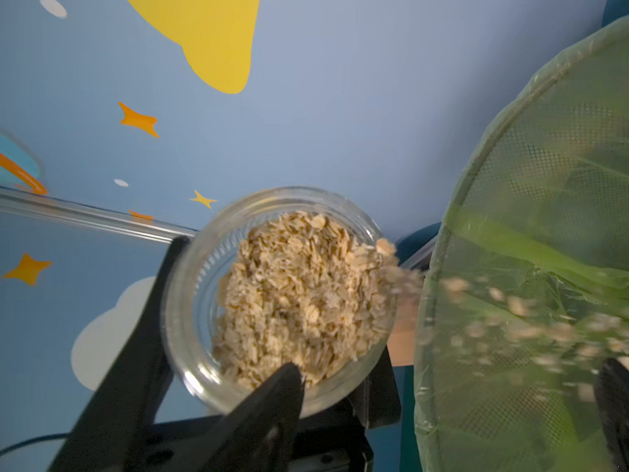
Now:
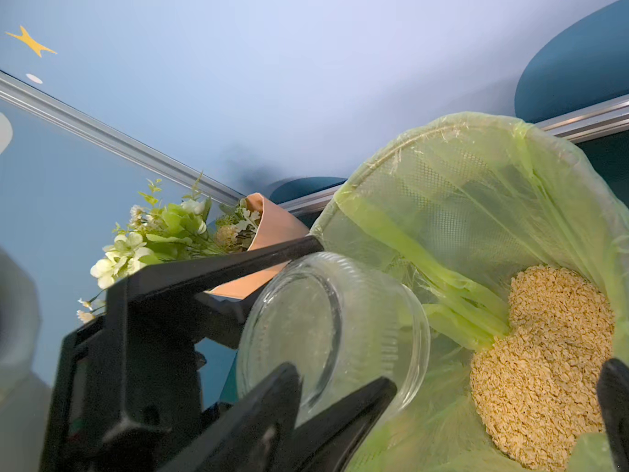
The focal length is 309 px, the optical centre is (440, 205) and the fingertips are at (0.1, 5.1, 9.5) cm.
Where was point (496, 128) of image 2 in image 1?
[613, 43]
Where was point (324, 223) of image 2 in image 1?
[441, 253]
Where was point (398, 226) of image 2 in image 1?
[521, 233]
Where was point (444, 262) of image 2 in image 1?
[590, 260]
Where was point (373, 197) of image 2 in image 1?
[483, 208]
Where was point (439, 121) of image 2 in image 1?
[532, 83]
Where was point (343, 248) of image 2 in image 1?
[468, 275]
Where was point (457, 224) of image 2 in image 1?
[591, 209]
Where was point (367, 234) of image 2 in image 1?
[490, 251]
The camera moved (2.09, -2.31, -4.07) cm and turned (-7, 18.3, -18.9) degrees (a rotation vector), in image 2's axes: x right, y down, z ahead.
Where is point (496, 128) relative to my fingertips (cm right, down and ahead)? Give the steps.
In image 1: (613, 43)
Lens distortion: small
Corrected for the turn = (613, 43) rotated by (7, -18.3, 18.9) degrees = (551, 65)
Shift in y = 65 - 128 = -63 px
Pixels from centre = 65 - 205 = -140 px
Depth = (focal length * move down - pixels from centre * move ahead) / shift = (309 * (-2.31) - (-140) * (-4.07)) / (-63) = (-713.79 - 569.8) / (-63) = -1283.59 / (-63) = 20.4 cm
Right of the camera ≈ 3.7 cm
Down from the camera ≈ -4.7 cm
From the fingertips = (right, down, depth) - fingertips = (3.7, -4.7, 20.4) - (0.1, 5.1, 9.5) = (3.6, -9.8, 10.9) cm
If I closed now, would that point be between the fingertips? no
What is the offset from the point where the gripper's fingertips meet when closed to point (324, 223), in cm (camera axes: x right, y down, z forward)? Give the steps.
In image 1: (441, 253)
Lens distortion: small, but non-square pixels can throw off triangulation
Depth by eye ≈ 28.2 cm
Right of the camera = (x - centre x) * depth / focal length = (324 - 440) * 28.2 / 309 = -10.6 cm
Down from the camera = (y - centre y) * depth / focal length = (223 - 205) * 28.2 / 309 = 1.6 cm
From the fingertips = (right, down, depth) - fingertips = (-10.6, 1.6, 28.2) - (0.1, 5.1, 9.5) = (-10.7, -3.5, 18.7) cm
If I closed now, would that point be between the fingertips? no
